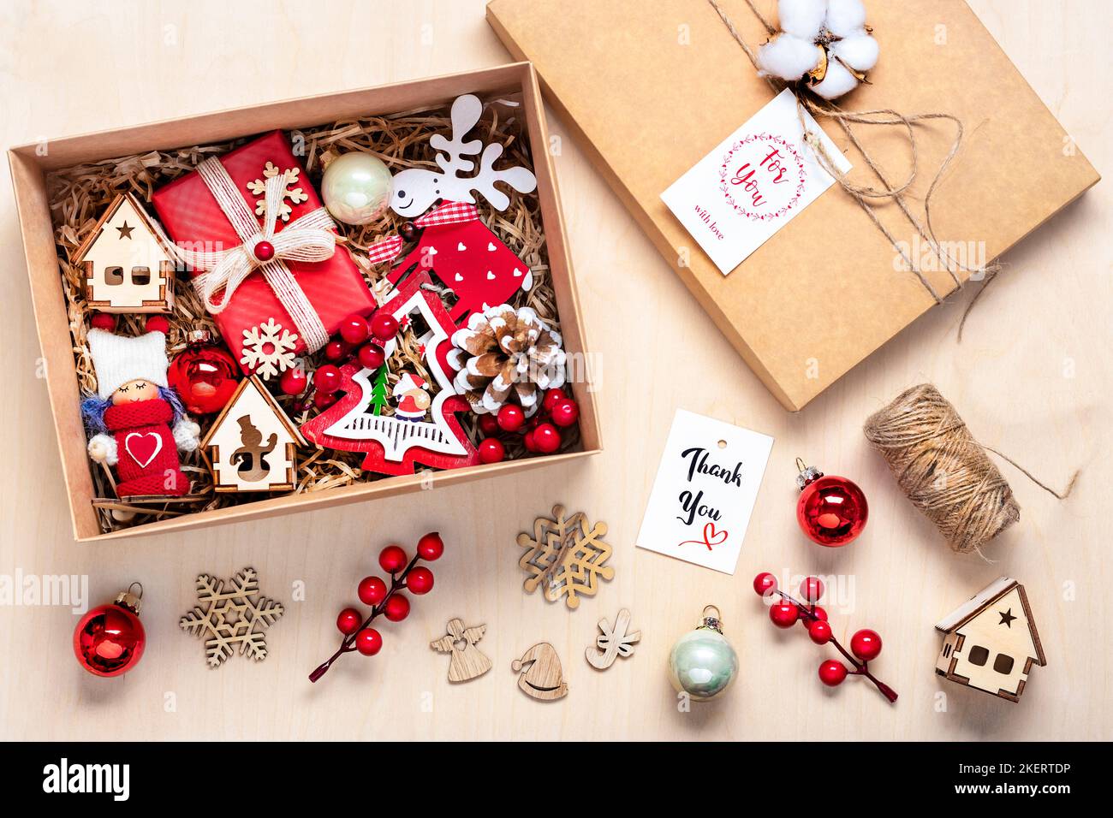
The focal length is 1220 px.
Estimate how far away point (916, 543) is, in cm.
69.9
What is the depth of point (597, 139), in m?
0.665
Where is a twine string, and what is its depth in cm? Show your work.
Position in the image: (947, 469)
Opposite edges: (887, 406), (1008, 526)
Span in the image = √((1008 − 887)² + (526 − 406)²) = 170 px
True span ≈ 9.2 cm
Distance = focal length × true span / span in the image = 1220 × 9.2 / 170 = 66.0 cm
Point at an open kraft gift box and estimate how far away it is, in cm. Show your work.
Position in the image: (235, 129)
Opposite edges: (39, 329), (556, 204)
Span in the image = √((556 − 39)² + (329 − 204)²) = 532 px
True span ≈ 27.3 cm
Distance = focal length × true span / span in the image = 1220 × 27.3 / 532 = 62.6 cm
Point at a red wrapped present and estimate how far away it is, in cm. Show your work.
Position in the image: (262, 252)
Opposite edges: (212, 159), (315, 351)
Span in the image = √((315 − 212)² + (351 − 159)²) = 218 px
True span ≈ 11.6 cm
Distance = focal length × true span / span in the image = 1220 × 11.6 / 218 = 64.9 cm
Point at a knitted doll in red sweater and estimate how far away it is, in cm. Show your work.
Position in the image: (137, 417)
Opposite edges: (117, 336), (157, 494)
Span in the image = √((157 − 117)² + (494 − 336)²) = 163 px
True span ≈ 8.5 cm
Distance = focal length × true span / span in the image = 1220 × 8.5 / 163 = 63.6 cm
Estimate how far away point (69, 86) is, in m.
0.682
